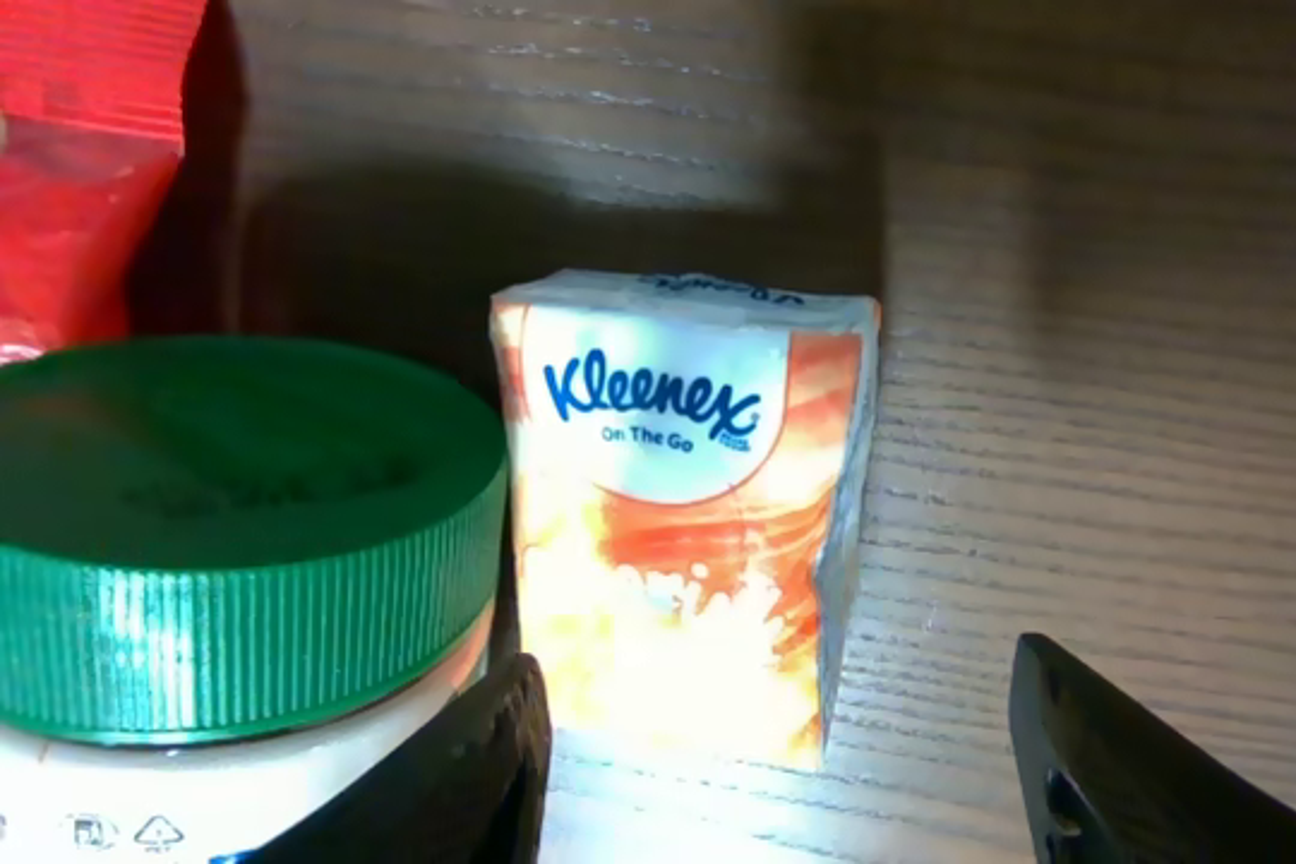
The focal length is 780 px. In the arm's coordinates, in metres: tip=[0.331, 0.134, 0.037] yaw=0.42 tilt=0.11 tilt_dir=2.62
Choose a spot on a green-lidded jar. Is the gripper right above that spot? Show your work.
Green-lidded jar: pixel (229, 565)
Where the gripper would land: (768, 636)
Gap right in the image ≈ -0.056 m
Gap up in the image ≈ 0.023 m
Image right, in the arm's axes = (cos(yaw), sin(yaw)) = (cos(0.42), sin(0.42)) = (0.913, 0.408)
Image up, in the arm's axes = (-sin(yaw), cos(yaw)) = (-0.408, 0.913)
Move = gap right · image right + gap up · image up = -0.056 · (0.913, 0.408) + 0.023 · (-0.408, 0.913) = (-0.061, -0.002) m
Goal = tip + move = (0.331, 0.134) + (-0.061, -0.002) = (0.270, 0.132) m
Distance to move = √((-0.061)² + (-0.002)²) = 0.061 m
Lined up (within 0.02 m)? 0.061 ≥ 0.02, so no
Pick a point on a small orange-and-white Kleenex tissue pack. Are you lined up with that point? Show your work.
Small orange-and-white Kleenex tissue pack: pixel (685, 517)
Where the gripper would land: (768, 636)
Gap right in the image ≈ -0.011 m
Gap up in the image ≈ 0.017 m
Image right, in the arm's axes = (cos(yaw), sin(yaw)) = (cos(0.42), sin(0.42)) = (0.913, 0.408)
Image up, in the arm's axes = (-sin(yaw), cos(yaw)) = (-0.408, 0.913)
Move = gap right · image right + gap up · image up = -0.011 · (0.913, 0.408) + 0.017 · (-0.408, 0.913) = (-0.017, 0.011) m
Goal = tip + move = (0.331, 0.134) + (-0.017, 0.011) = (0.314, 0.145) m
Distance to move = √((-0.017)² + 0.011²) = 0.02025 m
Lined up (within 0.02 m)? 0.02025 ≥ 0.02, so no
